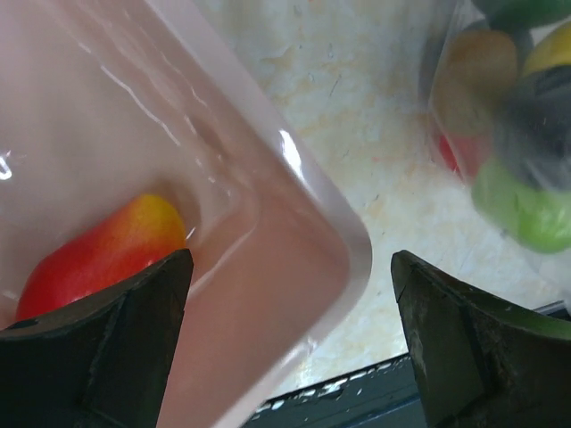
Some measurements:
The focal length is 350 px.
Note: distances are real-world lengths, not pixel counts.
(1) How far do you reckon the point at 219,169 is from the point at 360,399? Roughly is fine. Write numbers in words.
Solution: two hundred ninety-five millimetres
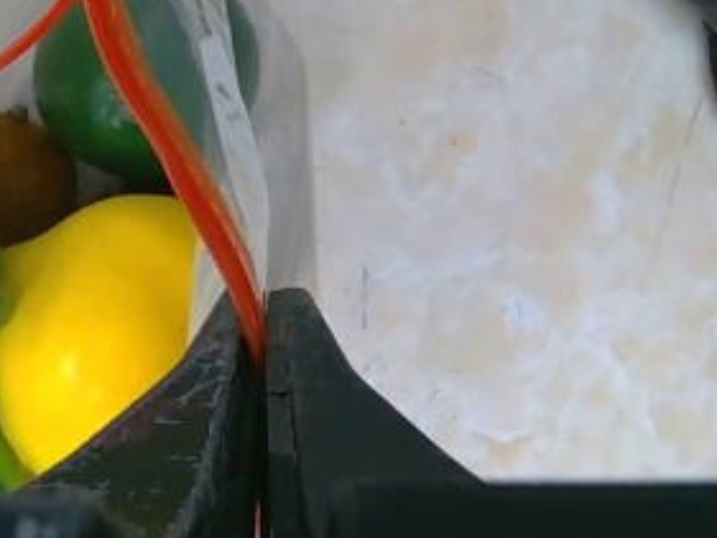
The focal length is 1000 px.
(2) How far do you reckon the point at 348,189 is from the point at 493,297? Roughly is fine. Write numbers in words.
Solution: seventy-five millimetres
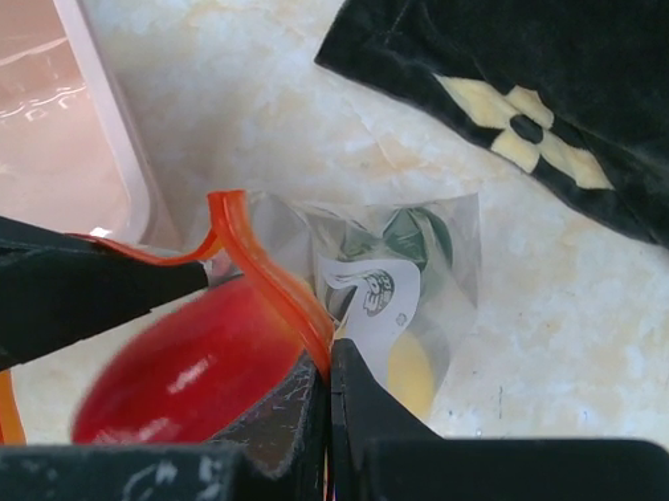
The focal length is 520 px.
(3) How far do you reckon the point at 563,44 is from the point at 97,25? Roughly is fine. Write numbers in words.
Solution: three hundred fifty-six millimetres
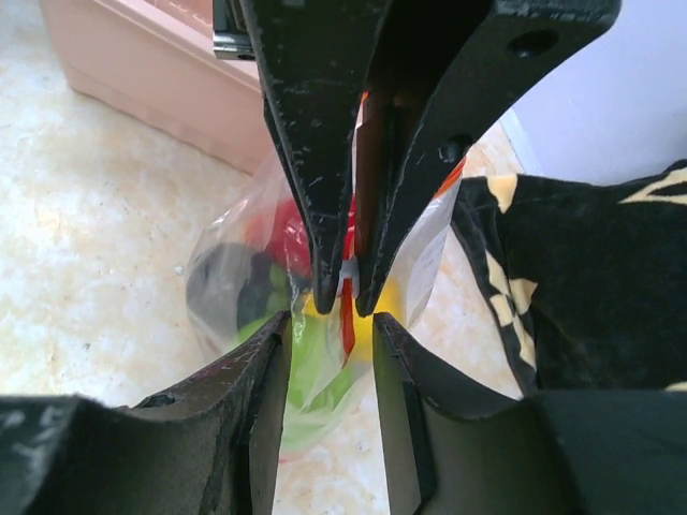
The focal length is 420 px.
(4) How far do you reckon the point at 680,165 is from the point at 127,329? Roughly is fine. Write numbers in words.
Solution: five hundred eighty-three millimetres
